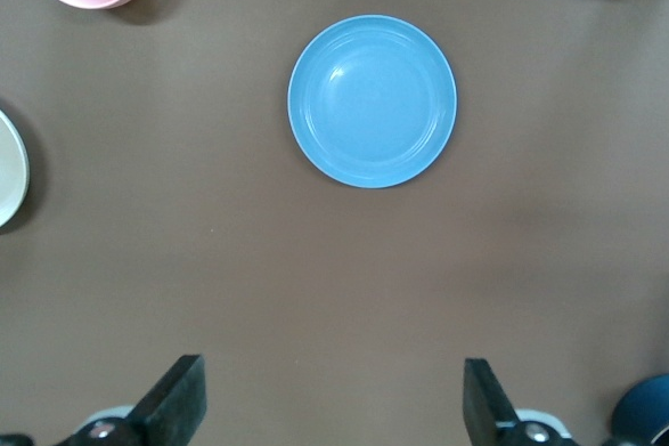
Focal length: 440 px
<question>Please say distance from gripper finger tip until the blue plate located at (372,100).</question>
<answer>The fingertips are 0.419 meters from the blue plate located at (372,100).</answer>
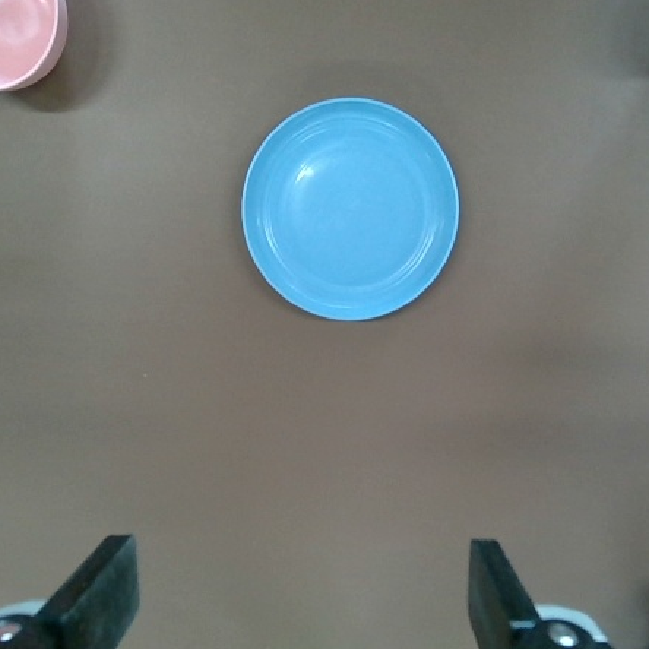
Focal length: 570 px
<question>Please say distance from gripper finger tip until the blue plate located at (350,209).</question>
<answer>The fingertips are 0.418 meters from the blue plate located at (350,209).</answer>
